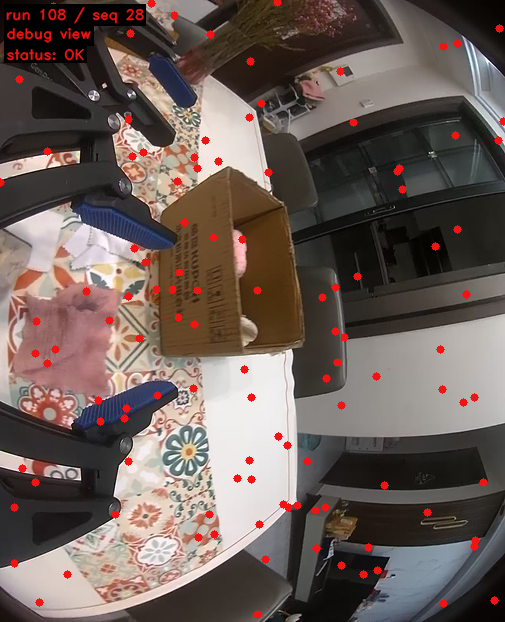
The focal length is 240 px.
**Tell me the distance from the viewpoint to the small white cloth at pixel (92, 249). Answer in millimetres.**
266 millimetres

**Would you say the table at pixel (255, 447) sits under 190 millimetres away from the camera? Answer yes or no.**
no

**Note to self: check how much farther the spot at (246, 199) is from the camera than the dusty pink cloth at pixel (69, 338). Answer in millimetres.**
135 millimetres

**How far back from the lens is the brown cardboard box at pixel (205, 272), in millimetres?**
266 millimetres

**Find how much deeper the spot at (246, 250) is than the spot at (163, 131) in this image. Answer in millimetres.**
278 millimetres

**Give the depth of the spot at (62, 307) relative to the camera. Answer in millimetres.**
208 millimetres

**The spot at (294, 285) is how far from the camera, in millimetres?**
352 millimetres

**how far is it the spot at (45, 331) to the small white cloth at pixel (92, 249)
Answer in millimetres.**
125 millimetres

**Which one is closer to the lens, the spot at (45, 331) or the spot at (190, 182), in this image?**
the spot at (45, 331)

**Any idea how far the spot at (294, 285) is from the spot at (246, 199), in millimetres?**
153 millimetres

